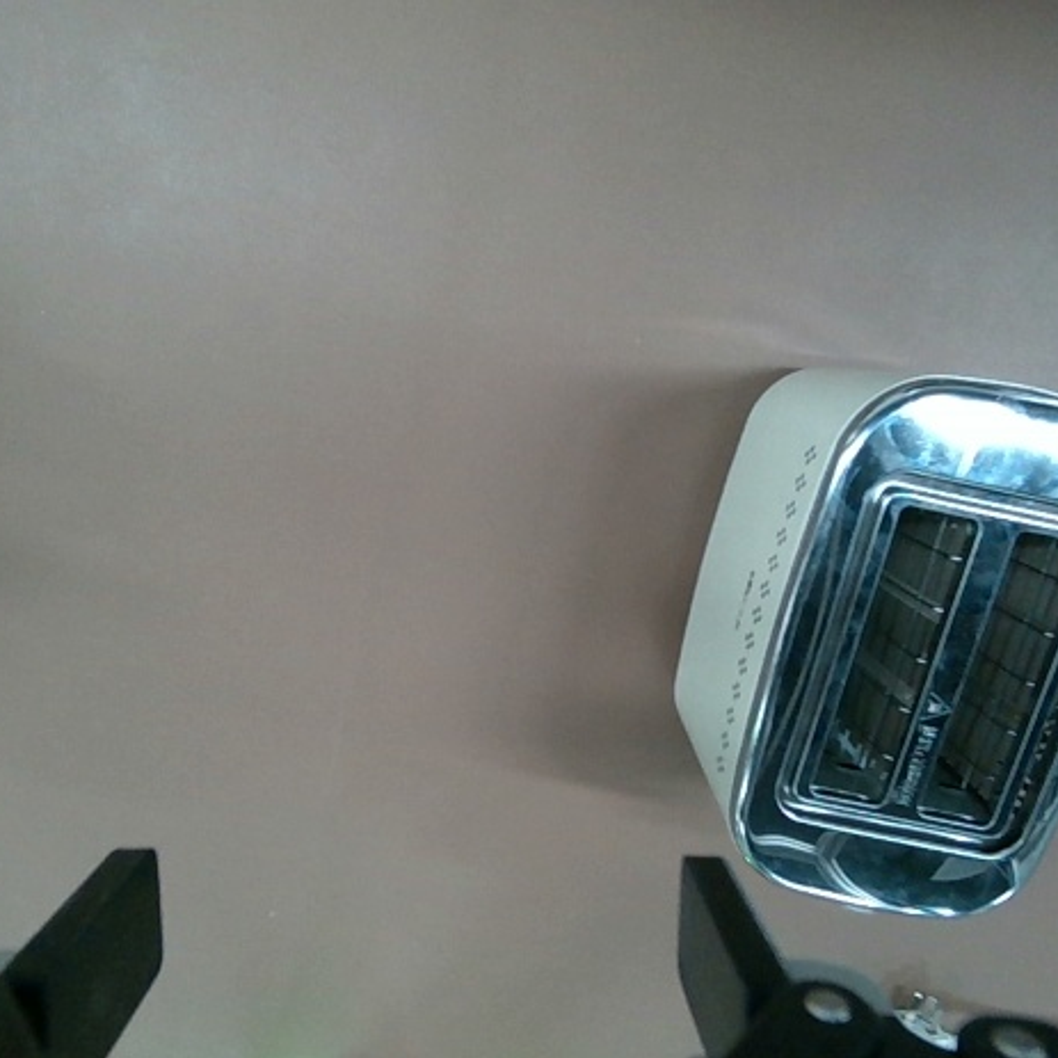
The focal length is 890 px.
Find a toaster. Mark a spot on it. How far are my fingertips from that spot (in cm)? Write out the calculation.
Where the fingertips would meet: pixel (427, 874), depth ≈ 16.4 cm
Toaster: pixel (933, 554), depth ≈ 39.6 cm
Forward = object depth − fingertip depth = 39.6 − 16.4 = 23.2 cm
Right of the fingertips ≈ 21.2 cm
Down from the fingertips ≈ -5.9 cm
Total distance = √(forward² + right² + down²) = √(23.2² + 21.2² + (-5.9)²) = 32.0 cm
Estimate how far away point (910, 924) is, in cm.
62.1
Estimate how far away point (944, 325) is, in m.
0.53
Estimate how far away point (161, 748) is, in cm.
60.7
